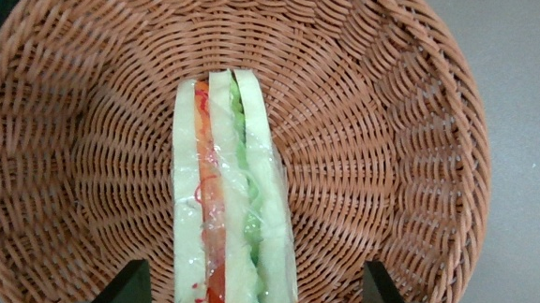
(1) If this photo were printed as a transparency, would the basket at pixel (154, 7) appear on the right or left when viewed face-down?
A. right
B. left
Solution: A
(2) Which vertical edge of the picture, left or right, is furthest from the basket at pixel (154, 7)?
A. right
B. left
Solution: A
